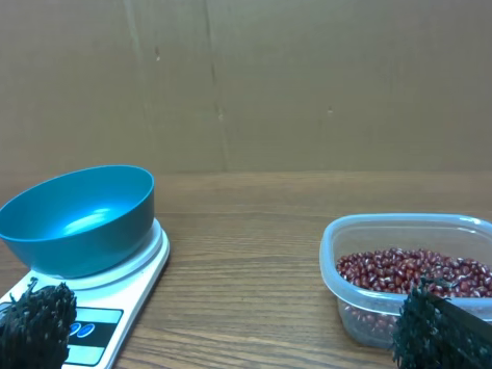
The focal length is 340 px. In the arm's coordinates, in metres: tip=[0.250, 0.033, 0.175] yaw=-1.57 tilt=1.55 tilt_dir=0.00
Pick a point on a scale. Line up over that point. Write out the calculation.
Scale: pixel (112, 291)
Where the gripper would land: below the picture
Error right in the picture ≈ -0.147 m
Error up in the picture ≈ 0.189 m
Picture right, in the arm's axes = (cos(yaw), sin(yaw)) = (cos(-1.57), sin(-1.57)) = (0.001, -1.000)
Picture up, in the arm's axes = (-sin(yaw), cos(yaw)) = (1.000, 0.001)
Move = error right * picture right + error up * picture up = -0.147 * (0.001, -1.000) + 0.189 * (1.000, 0.001) = (0.189, 0.147) m
Goal = tip + move = (0.250, 0.033) + (0.189, 0.147) = (0.439, 0.180) m
Length of the move = sqrt(0.189^2 + 0.147^2) = 0.239 m
Lined up to begin with (within 0.02 m)? 0.239 >= 0.02, so no
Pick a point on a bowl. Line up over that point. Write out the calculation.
Bowl: pixel (105, 198)
Where the gripper would land: below the picture
Error right in the picture ≈ -0.193 m
Error up in the picture ≈ 0.320 m
Picture right, in the arm's axes = (cos(yaw), sin(yaw)) = (cos(-1.57), sin(-1.57)) = (0.001, -1.000)
Picture up, in the arm's axes = (-sin(yaw), cos(yaw)) = (1.000, 0.001)
Move = error right * picture right + error up * picture up = -0.193 * (0.001, -1.000) + 0.320 * (1.000, 0.001) = (0.320, 0.193) m
Goal = tip + move = (0.250, 0.033) + (0.320, 0.193) = (0.570, 0.226) m
Length of the move = sqrt(0.320^2 + 0.193^2) = 0.374 m
Lined up to begin with (within 0.02 m)? 0.374 >= 0.02, so no
